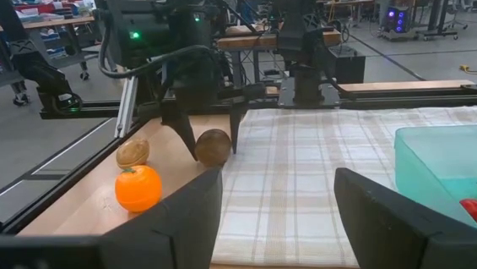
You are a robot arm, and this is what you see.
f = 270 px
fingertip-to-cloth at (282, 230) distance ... 19.1 centimeters
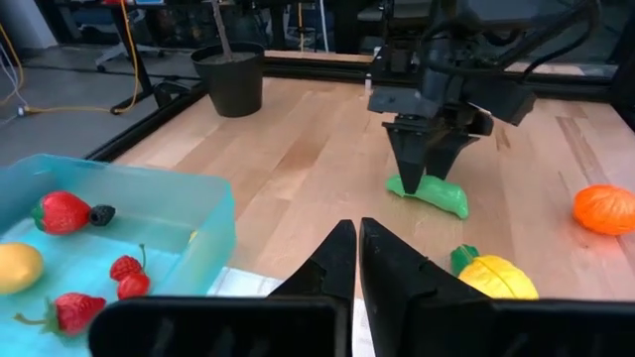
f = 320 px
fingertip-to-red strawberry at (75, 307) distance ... 24.9 centimeters
